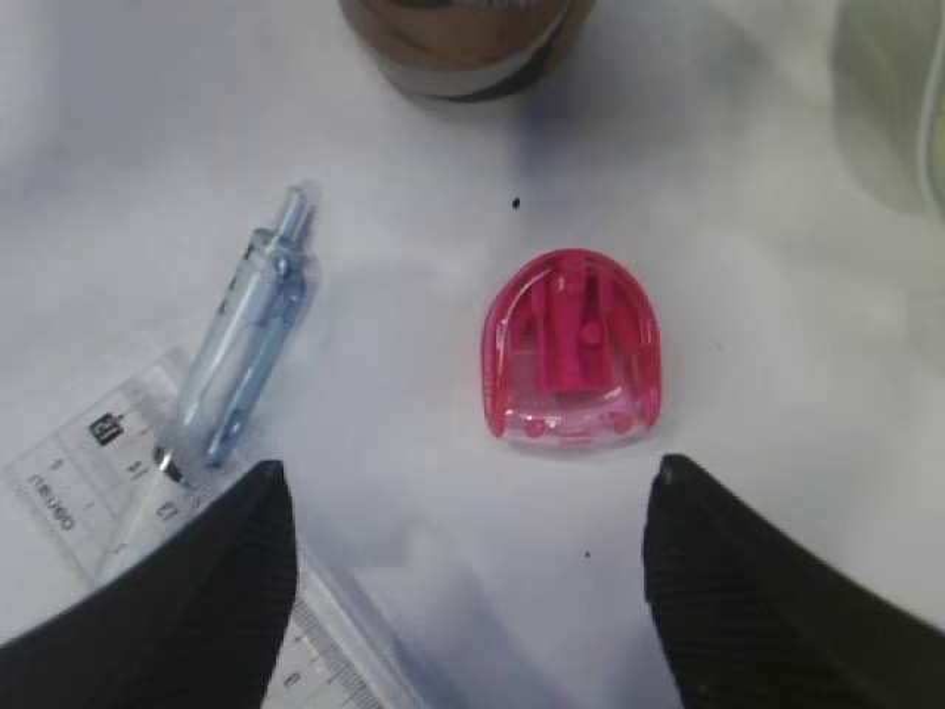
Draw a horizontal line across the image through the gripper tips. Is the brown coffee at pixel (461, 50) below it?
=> No.
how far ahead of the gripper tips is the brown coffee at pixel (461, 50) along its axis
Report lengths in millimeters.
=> Estimated 50 millimeters.
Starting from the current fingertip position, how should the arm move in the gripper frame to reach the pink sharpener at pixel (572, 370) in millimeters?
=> That's 22 millimeters right, 2 millimeters up and 33 millimeters forward.
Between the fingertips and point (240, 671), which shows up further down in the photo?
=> Point (240, 671) is further down in the photo.
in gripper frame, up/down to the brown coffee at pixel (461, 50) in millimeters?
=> I'd say 64 millimeters up.
